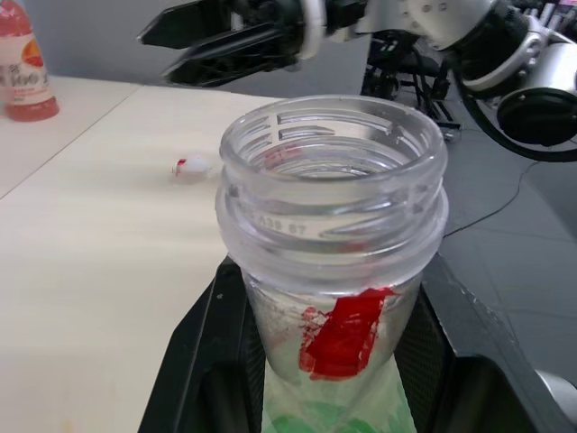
the cap near (190, 168) or the surface at (331, 360) farther away ... the cap near (190, 168)
range delta the surface at (514, 124) minus the surface at (401, 116) ... 20.7cm
the surface at (272, 15) to the cap near (190, 168) dist ... 22.3cm
the surface at (480, 54) distance from lens ... 26.2cm
